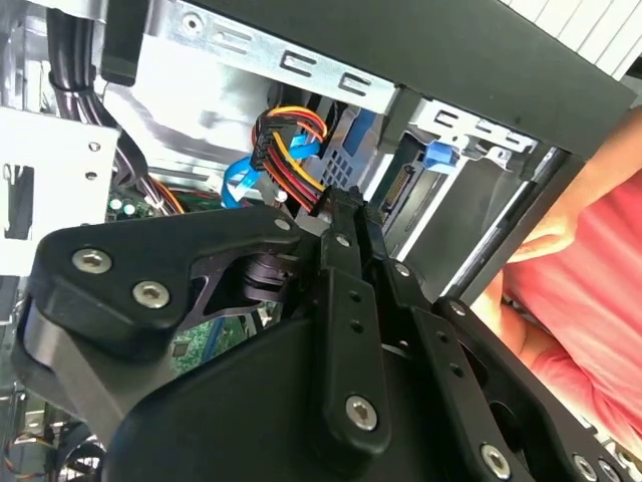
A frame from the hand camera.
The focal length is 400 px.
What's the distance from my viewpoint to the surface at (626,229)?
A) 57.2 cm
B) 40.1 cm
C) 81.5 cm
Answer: A
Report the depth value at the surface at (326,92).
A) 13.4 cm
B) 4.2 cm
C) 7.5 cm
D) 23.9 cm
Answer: A
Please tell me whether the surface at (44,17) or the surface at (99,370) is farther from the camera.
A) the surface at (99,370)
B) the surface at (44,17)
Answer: B
